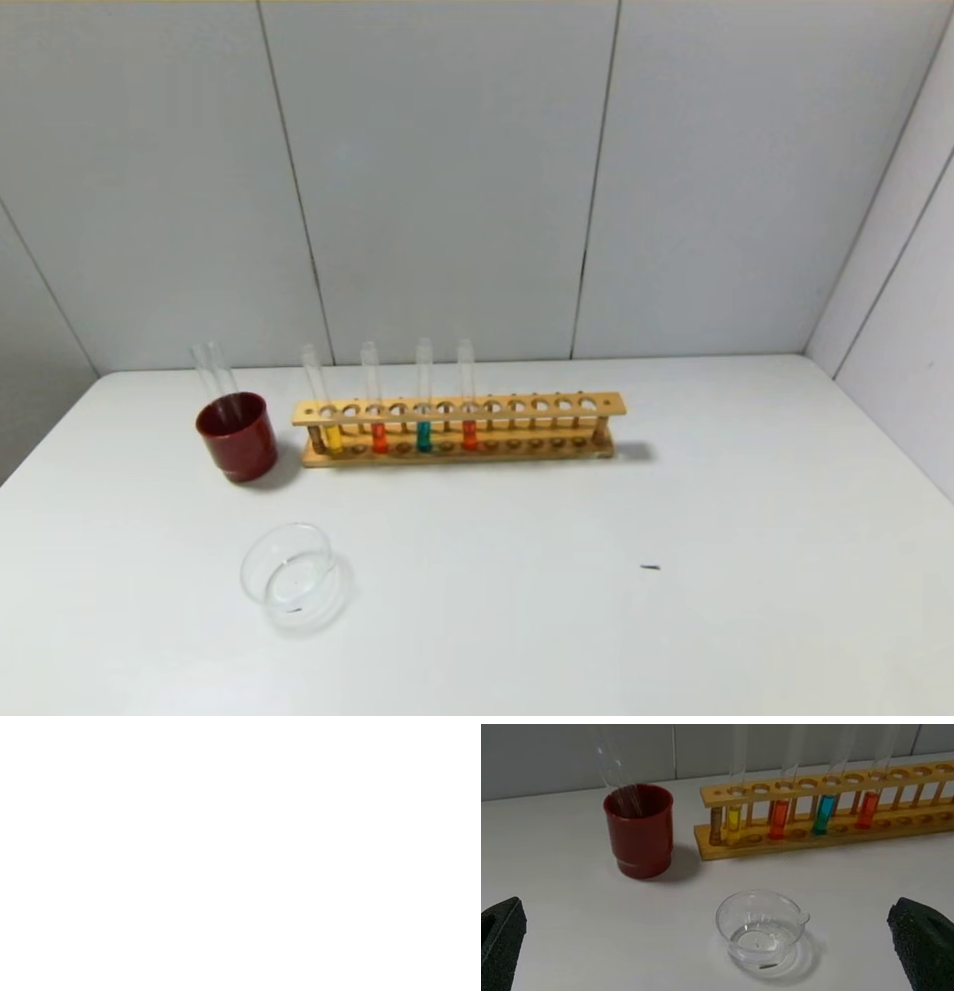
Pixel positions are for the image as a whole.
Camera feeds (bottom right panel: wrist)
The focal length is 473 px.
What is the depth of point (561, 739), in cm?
69.9
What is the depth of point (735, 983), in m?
0.466
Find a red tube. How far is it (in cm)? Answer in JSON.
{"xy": [778, 819], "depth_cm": 58.8}
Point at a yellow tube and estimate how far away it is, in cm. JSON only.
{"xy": [733, 819], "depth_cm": 58.4}
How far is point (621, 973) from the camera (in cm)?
48.3
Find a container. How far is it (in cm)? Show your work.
Pixel: (762, 931)
Edge pixels: (741, 965), (773, 891)
Span in pixels = √((773 − 741)² + (965 − 891)²) = 81 px
Actual span ≈ 8.8 cm
Distance from the camera = focal length × actual span / span in pixels = 473 × 8.8 / 81 = 51.4 cm
